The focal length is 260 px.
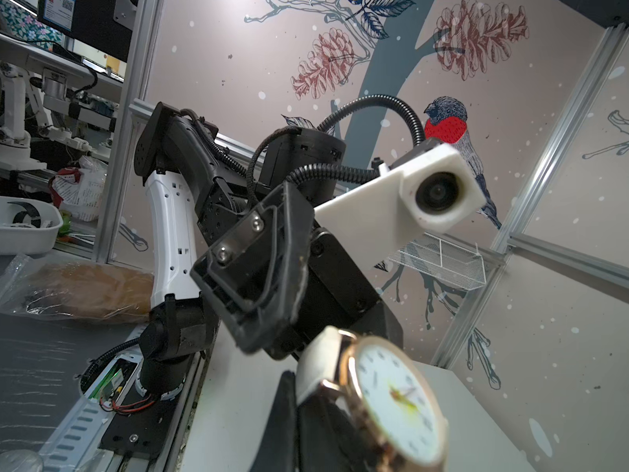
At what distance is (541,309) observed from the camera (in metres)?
0.694

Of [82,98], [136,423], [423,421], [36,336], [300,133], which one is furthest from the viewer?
[82,98]

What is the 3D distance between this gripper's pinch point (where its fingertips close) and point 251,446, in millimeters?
380

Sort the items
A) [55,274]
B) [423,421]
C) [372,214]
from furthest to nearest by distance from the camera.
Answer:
[55,274], [372,214], [423,421]

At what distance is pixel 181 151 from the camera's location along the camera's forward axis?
1.132 ft

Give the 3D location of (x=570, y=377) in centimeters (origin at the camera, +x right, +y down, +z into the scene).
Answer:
(54.8, 28.3, 60.9)

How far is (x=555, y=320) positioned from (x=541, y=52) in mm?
619

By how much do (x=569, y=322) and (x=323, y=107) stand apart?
72.5 cm

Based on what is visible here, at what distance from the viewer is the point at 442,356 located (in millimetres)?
886

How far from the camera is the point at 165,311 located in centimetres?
33.4

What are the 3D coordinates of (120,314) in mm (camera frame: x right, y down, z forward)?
(-346, 129, 449)

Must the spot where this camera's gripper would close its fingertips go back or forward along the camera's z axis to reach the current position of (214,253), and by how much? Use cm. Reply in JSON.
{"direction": "forward", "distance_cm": 3.0}

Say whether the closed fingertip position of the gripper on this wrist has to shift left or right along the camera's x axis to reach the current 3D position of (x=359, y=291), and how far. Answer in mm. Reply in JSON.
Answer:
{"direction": "right", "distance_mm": 31}

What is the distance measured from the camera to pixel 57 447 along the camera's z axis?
0.937 ft

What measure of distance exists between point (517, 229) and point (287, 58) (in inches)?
29.66

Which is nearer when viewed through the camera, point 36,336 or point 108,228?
point 36,336

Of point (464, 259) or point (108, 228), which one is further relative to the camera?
point (464, 259)

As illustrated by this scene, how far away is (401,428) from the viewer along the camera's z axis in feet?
0.222

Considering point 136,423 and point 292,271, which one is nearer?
point 292,271

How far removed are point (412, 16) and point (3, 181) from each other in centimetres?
133.9

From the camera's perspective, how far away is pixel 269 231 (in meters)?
0.123

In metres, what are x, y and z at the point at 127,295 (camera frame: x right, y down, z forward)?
(-0.357, 0.106, 0.483)

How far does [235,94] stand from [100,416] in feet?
1.940

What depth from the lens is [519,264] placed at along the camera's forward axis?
2.524ft

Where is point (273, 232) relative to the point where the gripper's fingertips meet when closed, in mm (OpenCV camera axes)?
(-13, -51, 25)

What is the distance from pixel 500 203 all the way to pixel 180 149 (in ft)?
2.750

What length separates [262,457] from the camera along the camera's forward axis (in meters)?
0.061
